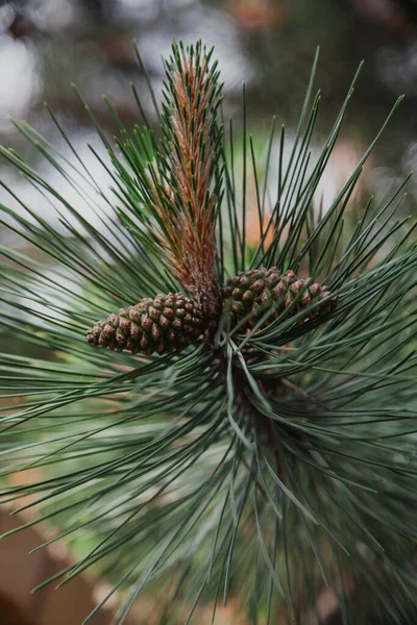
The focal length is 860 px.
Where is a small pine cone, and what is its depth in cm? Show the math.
Pixel: (150, 326)
Edges: (86, 338), (201, 317)
Size in pixels = √((201 - 86)² + (338 - 317)²) = 117 px
Physical size ≈ 5.2 cm
Distance = focal length × physical size / size in pixels = 860 × 5.2 / 117 = 38.2 cm
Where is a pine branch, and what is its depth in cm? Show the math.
Pixel: (191, 172)
Edges: (189, 47), (205, 311)
Size in pixels = √((205 - 189)² + (311 - 47)²) = 264 px
Physical size ≈ 12.0 cm
Distance = focal length × physical size / size in pixels = 860 × 12.0 / 264 = 39.1 cm
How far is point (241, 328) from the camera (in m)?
0.411
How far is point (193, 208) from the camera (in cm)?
38.6
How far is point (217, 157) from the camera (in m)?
0.393
